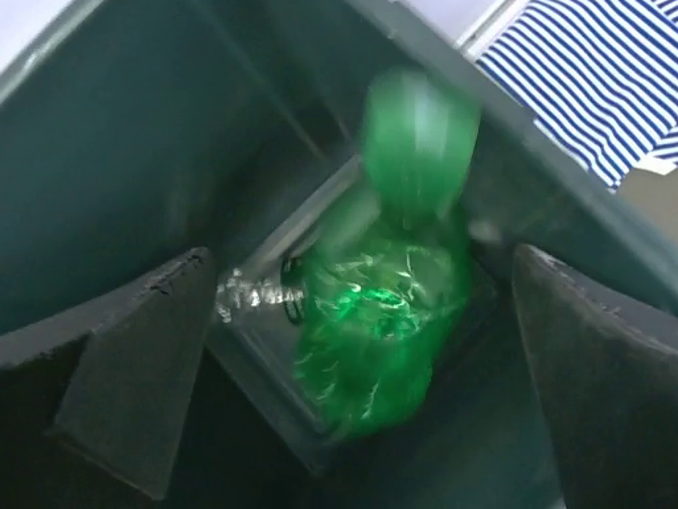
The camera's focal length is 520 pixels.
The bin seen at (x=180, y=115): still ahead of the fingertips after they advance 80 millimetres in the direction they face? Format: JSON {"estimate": true}
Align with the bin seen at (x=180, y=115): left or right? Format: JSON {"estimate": "left"}
